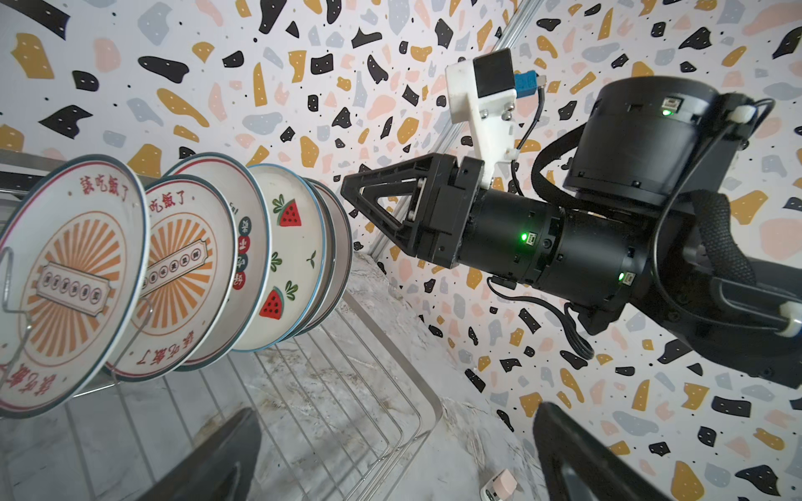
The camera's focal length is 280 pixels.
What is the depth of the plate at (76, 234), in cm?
20.8
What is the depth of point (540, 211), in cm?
18.4
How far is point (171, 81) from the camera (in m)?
0.381
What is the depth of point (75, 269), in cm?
22.0
